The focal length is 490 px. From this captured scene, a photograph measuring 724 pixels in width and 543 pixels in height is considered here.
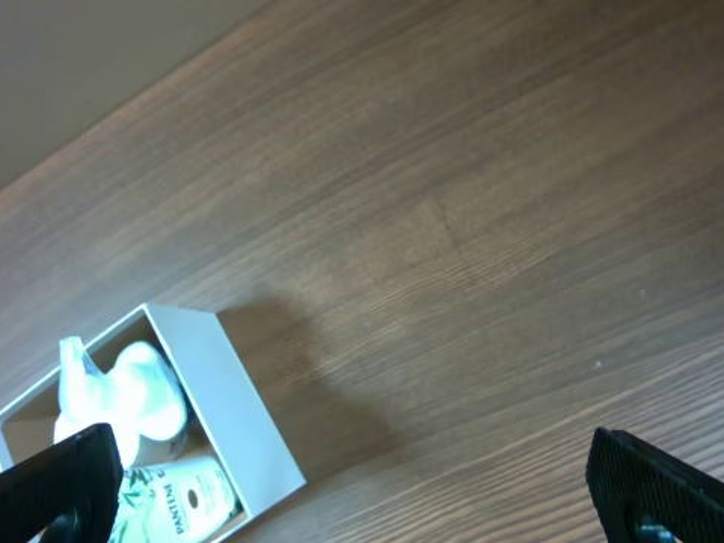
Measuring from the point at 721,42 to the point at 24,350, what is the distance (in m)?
0.750

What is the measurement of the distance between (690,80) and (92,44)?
1.819ft

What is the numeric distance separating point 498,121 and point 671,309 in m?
0.216

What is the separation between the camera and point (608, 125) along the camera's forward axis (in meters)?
0.419

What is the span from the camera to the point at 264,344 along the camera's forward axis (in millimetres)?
470

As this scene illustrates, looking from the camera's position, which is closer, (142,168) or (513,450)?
(513,450)

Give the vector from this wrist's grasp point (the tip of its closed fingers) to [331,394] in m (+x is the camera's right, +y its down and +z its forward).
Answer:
(-0.029, 0.077, 0.349)

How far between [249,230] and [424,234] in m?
0.177

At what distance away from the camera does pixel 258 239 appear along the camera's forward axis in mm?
491

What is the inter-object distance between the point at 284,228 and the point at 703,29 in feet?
1.350

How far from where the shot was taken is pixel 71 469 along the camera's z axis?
78 mm

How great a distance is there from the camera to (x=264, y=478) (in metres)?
0.385

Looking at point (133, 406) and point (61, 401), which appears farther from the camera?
point (133, 406)

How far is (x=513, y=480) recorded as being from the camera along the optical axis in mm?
392

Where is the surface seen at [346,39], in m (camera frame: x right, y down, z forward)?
(-0.016, -0.240, 0.504)

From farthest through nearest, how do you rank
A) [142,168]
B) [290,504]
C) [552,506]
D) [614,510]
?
[142,168]
[290,504]
[552,506]
[614,510]

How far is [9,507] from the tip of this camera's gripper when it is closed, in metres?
0.056

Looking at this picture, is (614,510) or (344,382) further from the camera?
(344,382)

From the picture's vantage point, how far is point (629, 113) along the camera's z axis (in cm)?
41.6

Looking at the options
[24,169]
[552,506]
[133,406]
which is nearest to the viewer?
[133,406]

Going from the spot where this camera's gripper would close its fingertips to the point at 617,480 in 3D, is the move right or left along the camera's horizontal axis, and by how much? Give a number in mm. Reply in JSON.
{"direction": "right", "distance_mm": 45}

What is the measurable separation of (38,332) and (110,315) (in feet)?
0.320

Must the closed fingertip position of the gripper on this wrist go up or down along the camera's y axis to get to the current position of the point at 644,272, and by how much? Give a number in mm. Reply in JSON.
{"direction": "up", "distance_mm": 34}

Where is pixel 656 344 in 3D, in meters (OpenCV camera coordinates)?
(0.233, 0.058, 0.381)

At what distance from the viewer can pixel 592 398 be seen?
1.269ft

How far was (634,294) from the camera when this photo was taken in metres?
0.391

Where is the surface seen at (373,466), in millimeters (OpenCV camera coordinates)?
(10, 169, 424)
